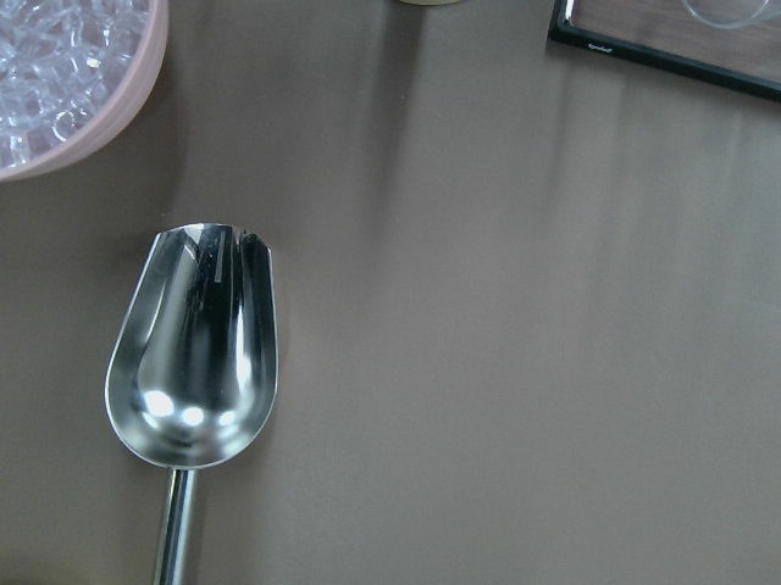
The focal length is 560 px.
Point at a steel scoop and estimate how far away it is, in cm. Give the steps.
Position in the image: (190, 380)
Edge pixels: (107, 376), (260, 427)
Span in pixels = √((260 − 107)² + (427 − 376)²) = 161 px
Actual span ≈ 9.3 cm
Distance from the camera = focal length × actual span / span in pixels = 560 × 9.3 / 161 = 32.3 cm
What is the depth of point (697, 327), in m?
0.389
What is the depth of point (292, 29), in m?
0.362
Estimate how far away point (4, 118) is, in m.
0.289
